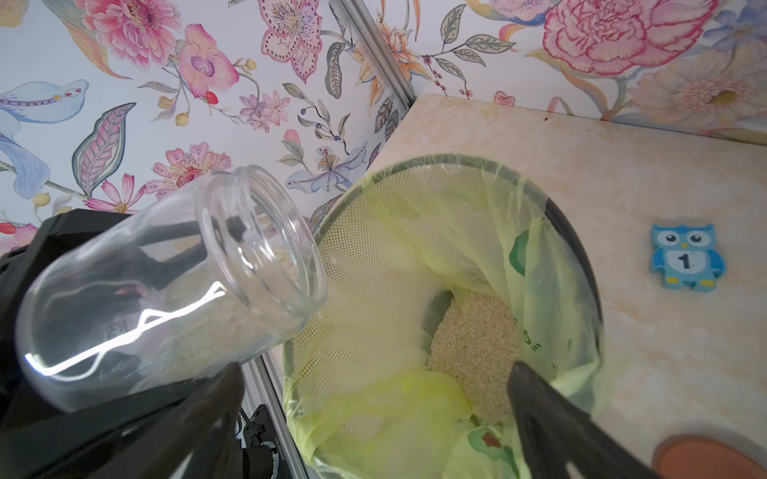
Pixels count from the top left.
Viewed through the wrist-mounted camera, the reddish-brown lid is displaced vertically from the gripper's boresight by 19.5 centimetres down.
The distance between the lens and the reddish-brown lid is 24.5 centimetres.
The sideways correction needed to align the end effector with the reddish-brown lid is 28.6 centimetres right.
